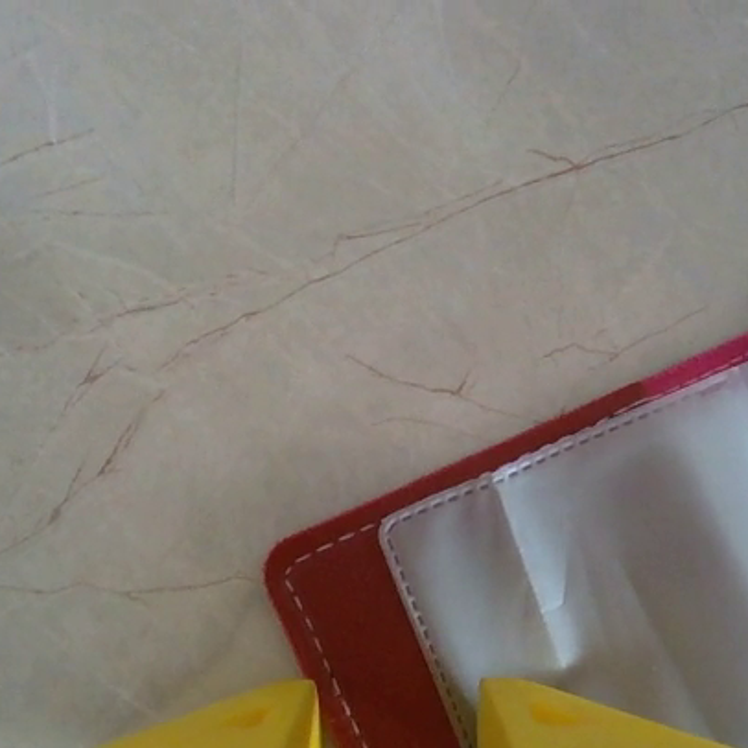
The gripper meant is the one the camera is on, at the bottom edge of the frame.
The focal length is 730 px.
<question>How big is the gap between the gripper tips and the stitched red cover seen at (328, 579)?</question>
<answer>My estimate: 0.8 in.</answer>
